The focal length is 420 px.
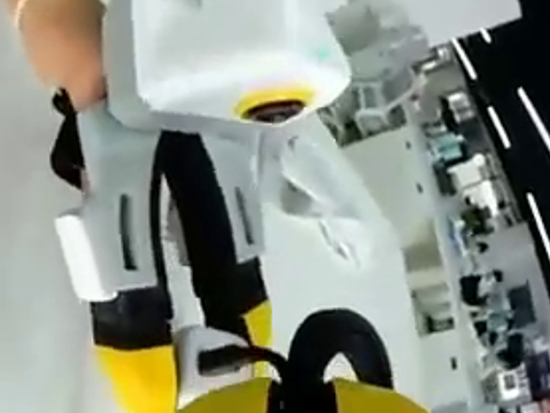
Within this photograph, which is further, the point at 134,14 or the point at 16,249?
the point at 16,249

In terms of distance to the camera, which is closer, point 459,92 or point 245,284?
point 245,284

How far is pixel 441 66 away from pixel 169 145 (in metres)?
5.932

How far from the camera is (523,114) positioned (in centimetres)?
473.2

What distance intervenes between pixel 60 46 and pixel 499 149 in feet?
18.535

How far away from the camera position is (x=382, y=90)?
3280 millimetres

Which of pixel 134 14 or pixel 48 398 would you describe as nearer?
pixel 134 14

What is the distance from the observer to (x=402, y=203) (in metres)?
2.652

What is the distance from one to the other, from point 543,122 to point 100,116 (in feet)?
18.627

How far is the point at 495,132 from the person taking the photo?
4.893 meters

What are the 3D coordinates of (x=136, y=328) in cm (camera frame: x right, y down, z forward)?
(-5.1, 4.5, 14.5)

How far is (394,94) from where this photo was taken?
3193mm

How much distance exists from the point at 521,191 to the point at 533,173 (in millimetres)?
329

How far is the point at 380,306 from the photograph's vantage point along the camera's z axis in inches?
28.76

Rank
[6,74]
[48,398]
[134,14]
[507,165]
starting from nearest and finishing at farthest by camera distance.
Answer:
[134,14] < [48,398] < [6,74] < [507,165]

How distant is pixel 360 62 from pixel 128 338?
3849mm

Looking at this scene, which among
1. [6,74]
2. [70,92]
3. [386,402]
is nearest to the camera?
[386,402]

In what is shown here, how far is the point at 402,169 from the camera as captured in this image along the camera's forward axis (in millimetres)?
2765

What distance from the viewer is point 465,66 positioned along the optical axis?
5.183 meters

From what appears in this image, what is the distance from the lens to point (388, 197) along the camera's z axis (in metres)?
2.718

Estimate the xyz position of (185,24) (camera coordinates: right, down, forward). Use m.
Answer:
(-0.028, -0.055, 0.119)

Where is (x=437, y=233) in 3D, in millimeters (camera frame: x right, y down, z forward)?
(1090, 183, 2677)

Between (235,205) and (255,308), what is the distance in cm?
5.1
